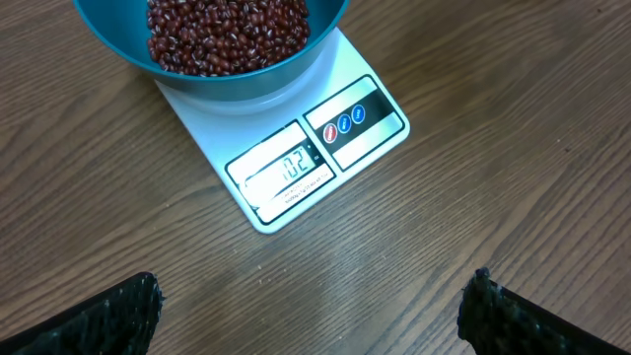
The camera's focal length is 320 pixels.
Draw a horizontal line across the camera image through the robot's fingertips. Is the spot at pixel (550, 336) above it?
No
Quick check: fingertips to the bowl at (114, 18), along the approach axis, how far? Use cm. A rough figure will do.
Approximately 16 cm
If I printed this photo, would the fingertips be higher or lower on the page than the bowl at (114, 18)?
Lower
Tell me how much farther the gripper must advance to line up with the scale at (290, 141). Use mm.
Approximately 167 mm
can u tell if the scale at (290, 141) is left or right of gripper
Left
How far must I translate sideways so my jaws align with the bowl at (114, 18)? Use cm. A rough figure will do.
13 cm left
